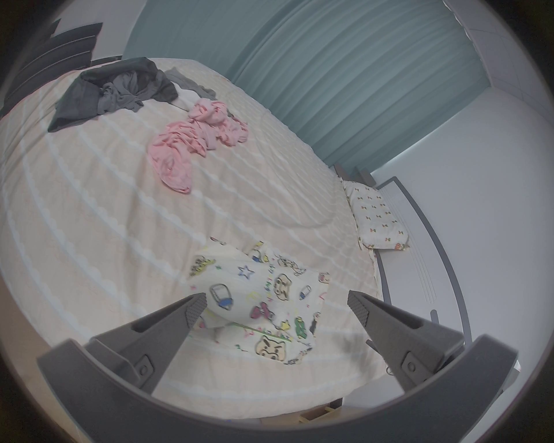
Question: Depth to the point at <326, 191>, please. No need to be exact. Tell me briefly.
Answer: Roughly 0.84 meters from the viewpoint.

Question: How do the point at <252, 97> and the point at <188, 195> compare, which is closer to the camera? Tell me briefly.
Answer: The point at <188, 195> sits closer.

Question: Is the point at <362, 260> less than 0.31 meters away from where the picture was taken? Reply YES or NO.
Answer: NO

Question: Straight-line distance, the point at <367, 324> to the point at <370, 160>? No need to be exact. Tell me briefly.
Answer: Around 1.83 meters.

Question: What's the depth of the point at <367, 324> in this frame? No need to be exact. Tell me briefly.
Answer: About 0.07 meters from the camera.

